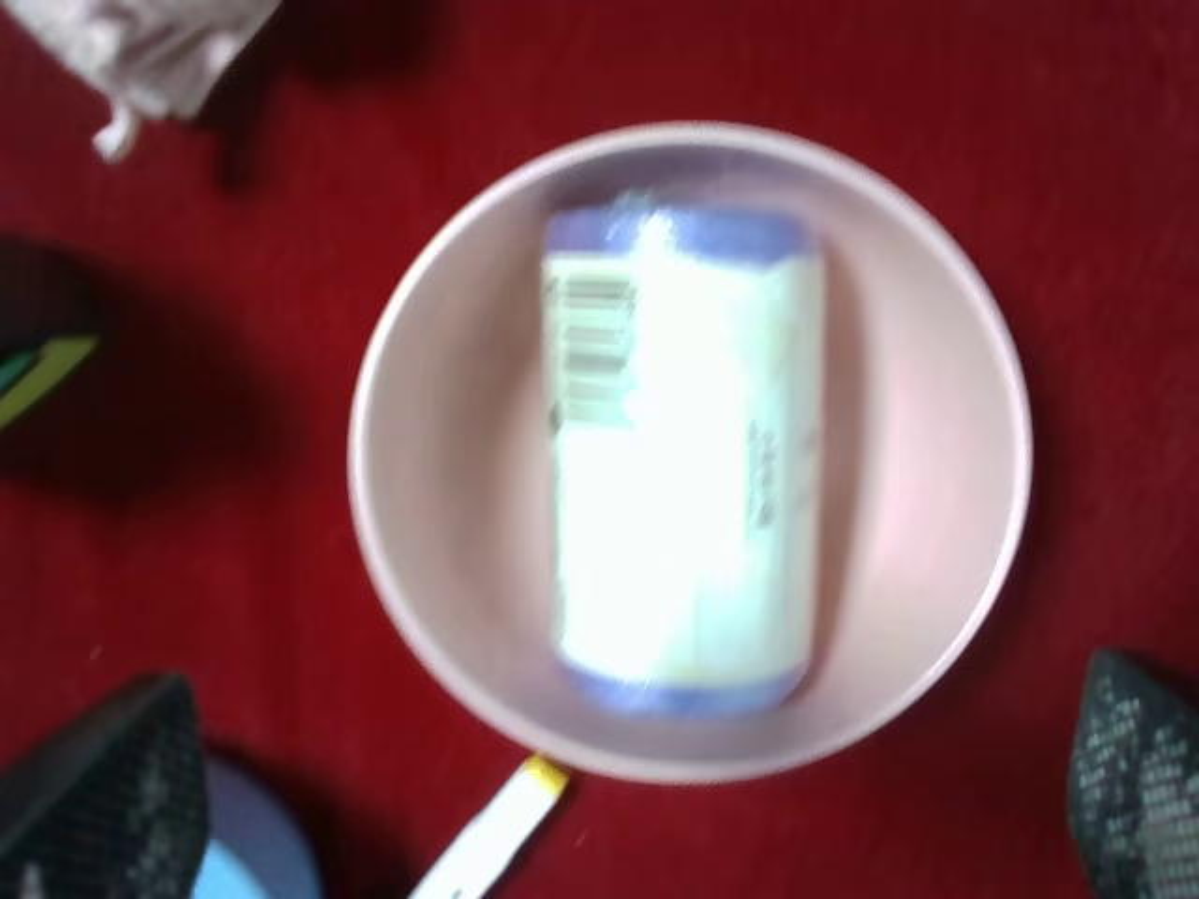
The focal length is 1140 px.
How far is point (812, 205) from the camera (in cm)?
25.6
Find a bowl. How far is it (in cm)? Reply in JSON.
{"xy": [926, 401], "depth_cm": 28.2}
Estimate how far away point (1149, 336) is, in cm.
32.5
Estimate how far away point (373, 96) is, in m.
0.309
